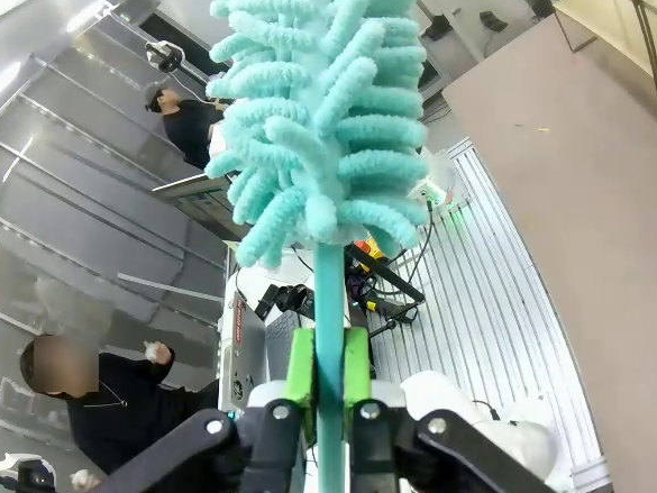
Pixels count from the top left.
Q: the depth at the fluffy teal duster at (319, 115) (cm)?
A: It's about 10 cm away.
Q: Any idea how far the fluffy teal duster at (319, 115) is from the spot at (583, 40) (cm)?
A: Best guess: 115 cm.
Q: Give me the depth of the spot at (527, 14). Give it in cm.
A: Maybe 229 cm.
